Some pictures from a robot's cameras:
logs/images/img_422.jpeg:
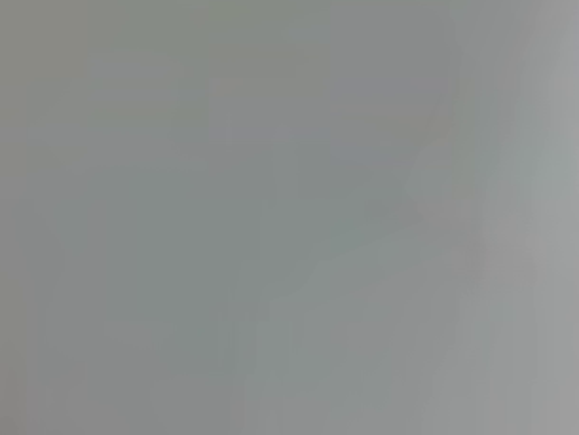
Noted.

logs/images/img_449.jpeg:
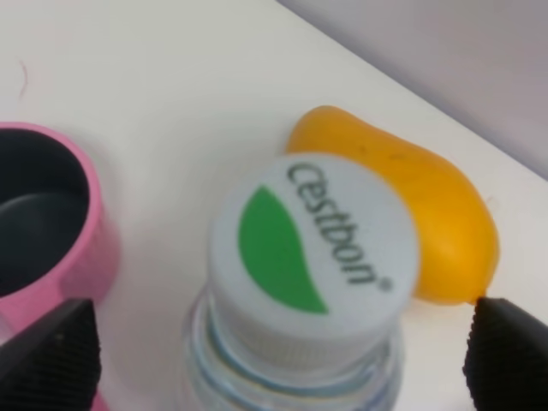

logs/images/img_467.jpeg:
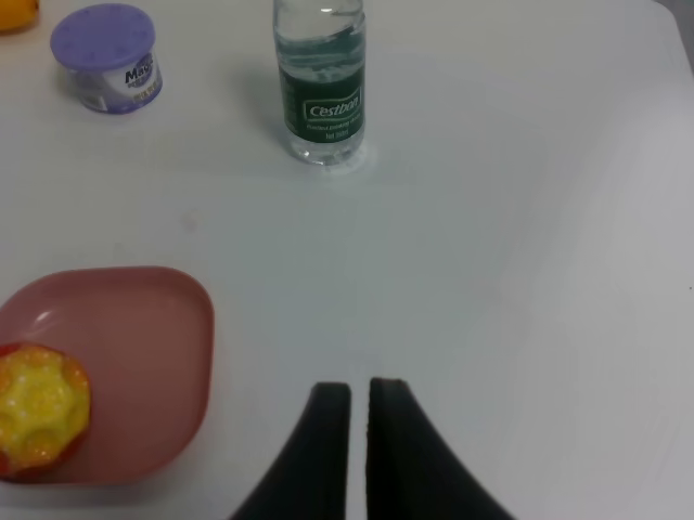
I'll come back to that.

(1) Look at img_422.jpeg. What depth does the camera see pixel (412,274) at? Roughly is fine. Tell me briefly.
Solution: The camera's distance to pixel (412,274) comes out to 0.42 metres.
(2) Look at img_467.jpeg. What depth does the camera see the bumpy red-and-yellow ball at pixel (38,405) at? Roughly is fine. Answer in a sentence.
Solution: As far as I can tell, the bumpy red-and-yellow ball at pixel (38,405) is 0.31 metres from the camera.
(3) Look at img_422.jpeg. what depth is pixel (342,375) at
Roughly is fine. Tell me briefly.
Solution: From the lens, pixel (342,375) is about 0.40 metres away.
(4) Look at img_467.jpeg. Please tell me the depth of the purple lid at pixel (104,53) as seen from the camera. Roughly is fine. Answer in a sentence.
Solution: The depth of the purple lid at pixel (104,53) is 0.46 metres.
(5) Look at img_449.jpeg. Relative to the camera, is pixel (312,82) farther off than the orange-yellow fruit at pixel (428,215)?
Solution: Yes.
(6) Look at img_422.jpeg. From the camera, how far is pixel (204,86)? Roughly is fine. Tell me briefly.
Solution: Pixel (204,86) is at a depth of 0.47 metres.
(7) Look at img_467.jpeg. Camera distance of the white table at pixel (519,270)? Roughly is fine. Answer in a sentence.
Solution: The range from the camera to the white table at pixel (519,270) is 0.43 metres.
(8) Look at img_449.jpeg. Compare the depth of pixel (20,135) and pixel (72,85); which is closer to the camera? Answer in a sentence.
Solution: Of pixel (20,135) and pixel (72,85), nearest the camera position is pixel (20,135).
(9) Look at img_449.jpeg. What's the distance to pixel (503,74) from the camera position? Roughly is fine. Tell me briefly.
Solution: The camera sees pixel (503,74) at a depth of 0.30 metres.
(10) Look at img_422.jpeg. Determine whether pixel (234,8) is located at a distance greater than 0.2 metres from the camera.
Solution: Yes.
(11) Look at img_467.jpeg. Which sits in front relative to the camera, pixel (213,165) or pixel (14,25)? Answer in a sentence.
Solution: When pixel (213,165) and pixel (14,25) are compared by distance to the camera, the closer is pixel (213,165).
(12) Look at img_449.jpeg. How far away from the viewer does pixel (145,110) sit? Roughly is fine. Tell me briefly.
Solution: Pixel (145,110) lies at roughly 0.32 metres from the camera.
